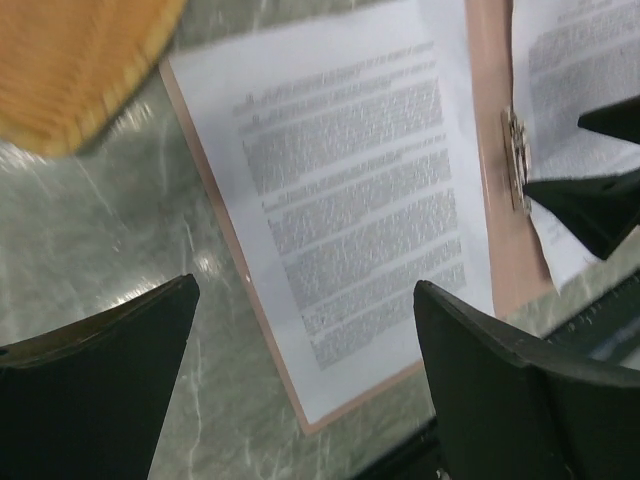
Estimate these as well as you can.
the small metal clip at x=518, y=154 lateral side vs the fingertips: right
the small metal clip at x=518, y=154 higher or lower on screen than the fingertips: higher
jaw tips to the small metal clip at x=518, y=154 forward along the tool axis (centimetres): 21
